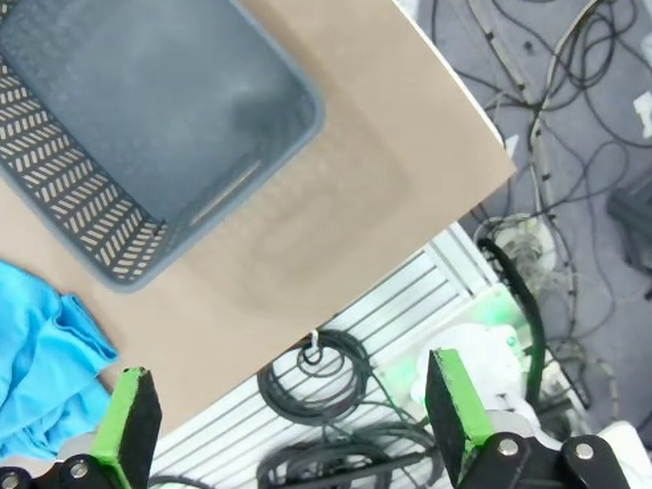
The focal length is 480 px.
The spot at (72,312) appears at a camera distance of 489 mm.
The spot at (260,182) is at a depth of 326 mm.
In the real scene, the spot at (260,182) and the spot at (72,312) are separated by 314 mm, point to point.
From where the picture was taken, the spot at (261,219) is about 469 mm away.
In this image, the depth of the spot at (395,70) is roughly 416 mm.
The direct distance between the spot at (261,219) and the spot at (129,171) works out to 140 mm.
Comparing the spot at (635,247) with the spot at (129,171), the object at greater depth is the spot at (635,247).
